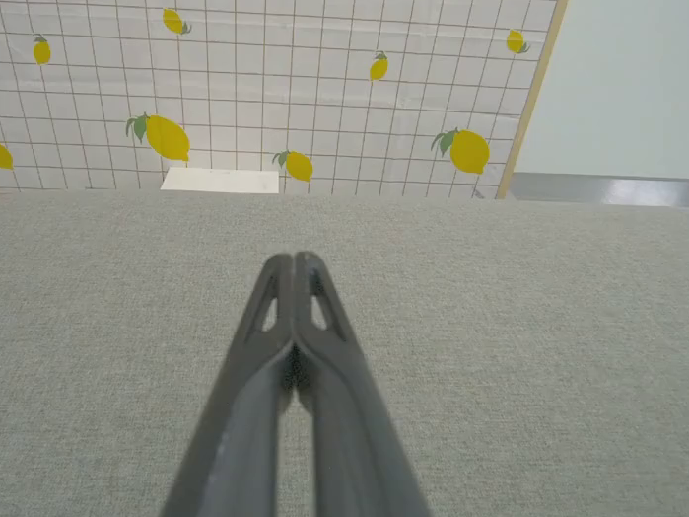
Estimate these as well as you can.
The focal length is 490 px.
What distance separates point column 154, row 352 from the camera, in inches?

10.5in

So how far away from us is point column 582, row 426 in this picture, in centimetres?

26.5cm

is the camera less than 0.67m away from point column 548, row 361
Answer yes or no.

yes

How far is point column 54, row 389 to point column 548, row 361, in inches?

10.9in

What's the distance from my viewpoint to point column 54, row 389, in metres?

0.238m

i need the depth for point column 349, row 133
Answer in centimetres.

93.2cm

